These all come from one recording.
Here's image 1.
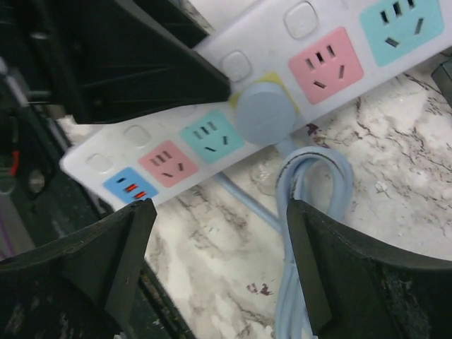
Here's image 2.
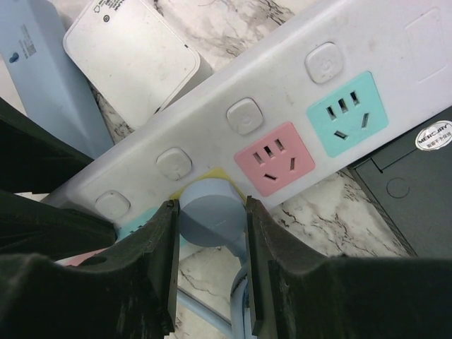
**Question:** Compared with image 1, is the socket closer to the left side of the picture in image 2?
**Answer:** No.

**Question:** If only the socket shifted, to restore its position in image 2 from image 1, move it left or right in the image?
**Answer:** Right.

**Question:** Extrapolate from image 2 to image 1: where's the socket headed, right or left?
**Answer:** Left.

